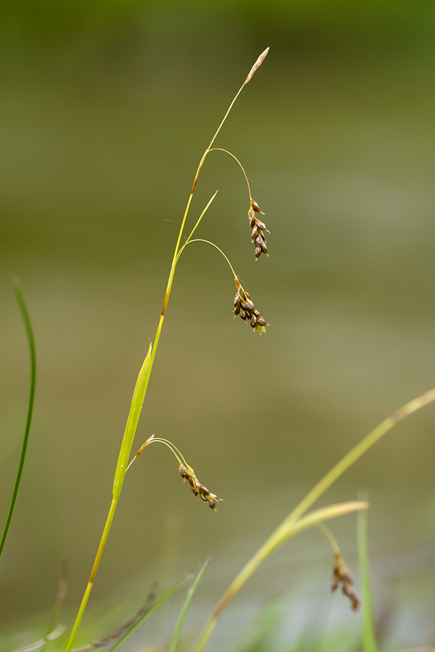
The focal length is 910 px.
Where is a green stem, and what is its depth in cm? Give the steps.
Location: (143, 381)
Opposite edges: (65, 651), (266, 53)
Span in pixels = √((266 - 65)² + (651 - 53)²) = 631 px
Physical span ≈ 12.8 cm
Distance = focal length × physical span / span in pixels = 910 × 12.8 / 631 = 18.5 cm
